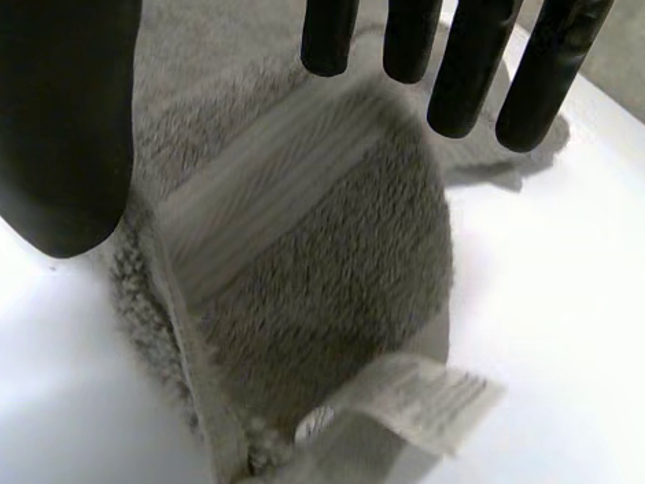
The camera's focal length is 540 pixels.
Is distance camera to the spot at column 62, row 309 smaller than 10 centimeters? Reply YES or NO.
NO
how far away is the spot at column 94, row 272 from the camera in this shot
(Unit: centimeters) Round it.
25 centimeters
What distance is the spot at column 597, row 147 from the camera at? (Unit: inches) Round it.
18 inches
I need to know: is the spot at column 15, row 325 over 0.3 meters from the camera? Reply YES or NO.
NO
